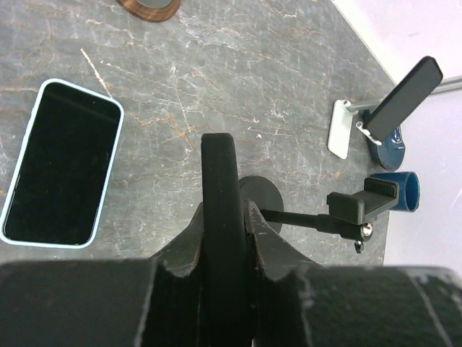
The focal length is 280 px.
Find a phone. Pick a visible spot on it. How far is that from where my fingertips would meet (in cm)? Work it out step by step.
Where the fingertips would meet: pixel (231, 210), depth ≈ 14.9 cm
Phone: pixel (56, 191), depth ≈ 25.5 cm
Forward = object depth − fingertip depth = 25.5 − 14.9 = 10.6 cm
Right of the fingertips ≈ -16.0 cm
Down from the fingertips ≈ -0.3 cm
Straight-line distance = √(forward² + right² + down²) = √(10.6² + (-16.0)² + (-0.3)²) = 19.2 cm
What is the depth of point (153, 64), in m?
0.33
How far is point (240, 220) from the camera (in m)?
0.09
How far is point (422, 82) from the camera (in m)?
0.47
